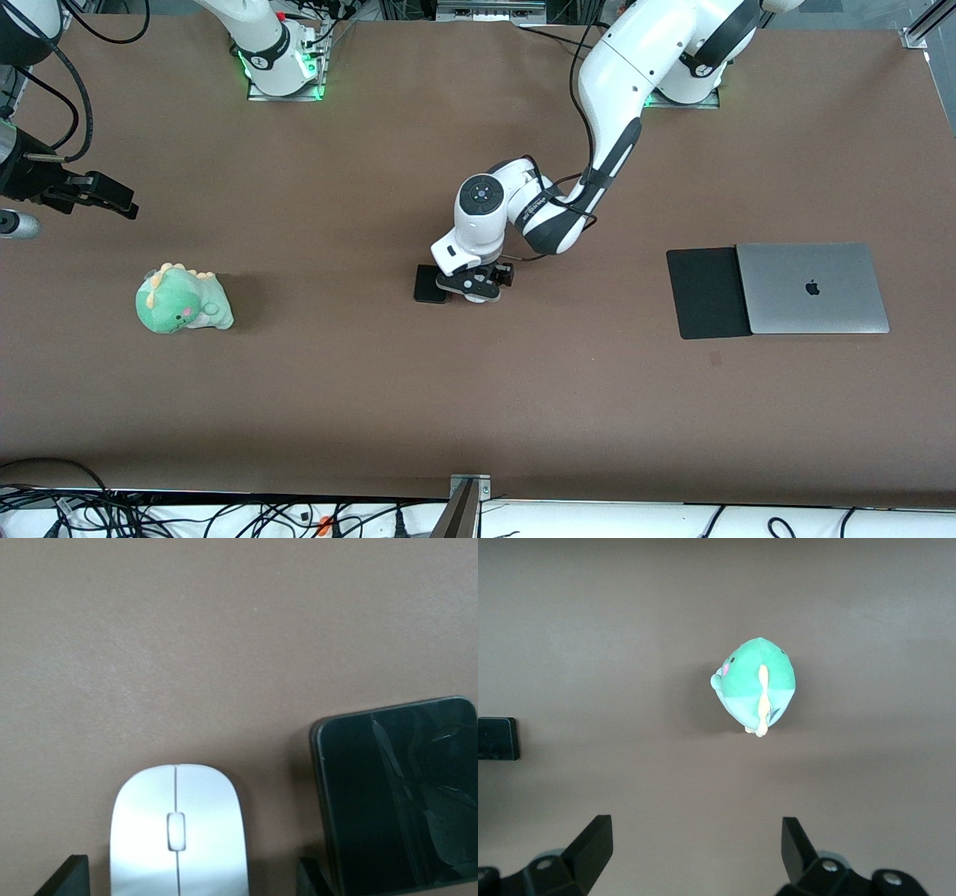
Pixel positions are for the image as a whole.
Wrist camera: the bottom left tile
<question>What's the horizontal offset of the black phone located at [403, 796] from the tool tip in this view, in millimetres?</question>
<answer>92 millimetres to the right.</answer>
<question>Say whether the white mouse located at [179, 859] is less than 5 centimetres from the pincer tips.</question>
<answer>Yes.</answer>
